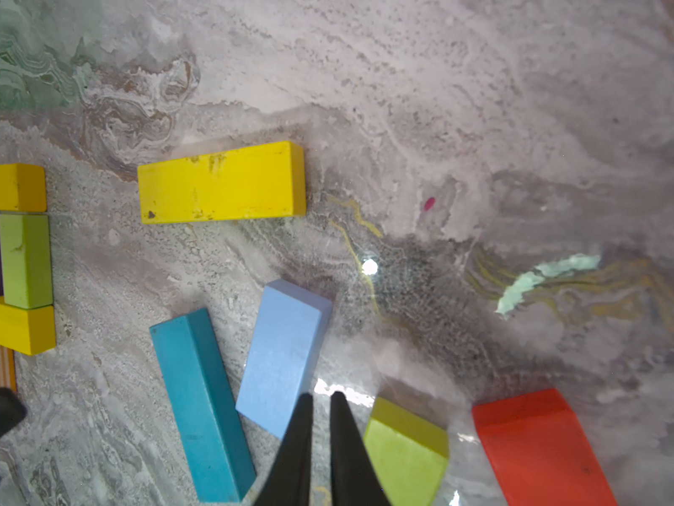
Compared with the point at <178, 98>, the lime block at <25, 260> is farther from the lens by 3.3 centimetres.
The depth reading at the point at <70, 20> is 16.5 centimetres.
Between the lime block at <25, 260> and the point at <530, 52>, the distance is 29.5 centimetres.
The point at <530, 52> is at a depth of 9.9 centimetres.
